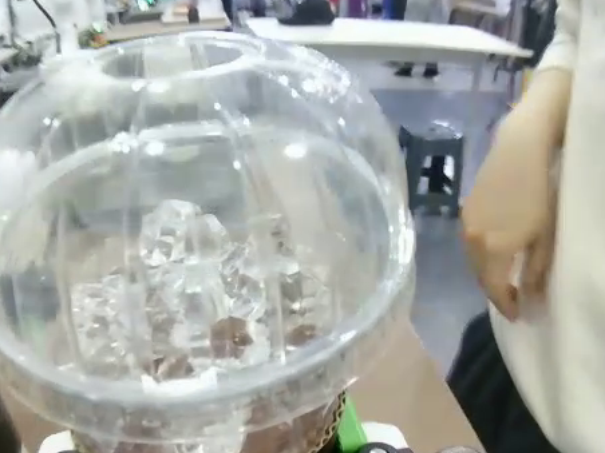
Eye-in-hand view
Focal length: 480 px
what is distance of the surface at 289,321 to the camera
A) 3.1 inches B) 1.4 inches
A)
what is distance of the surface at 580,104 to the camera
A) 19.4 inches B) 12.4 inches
B)
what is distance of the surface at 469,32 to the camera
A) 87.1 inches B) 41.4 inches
A)
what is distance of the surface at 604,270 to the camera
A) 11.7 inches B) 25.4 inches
A)
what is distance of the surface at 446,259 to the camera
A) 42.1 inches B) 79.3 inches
B)
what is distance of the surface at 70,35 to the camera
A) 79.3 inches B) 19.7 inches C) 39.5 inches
A)
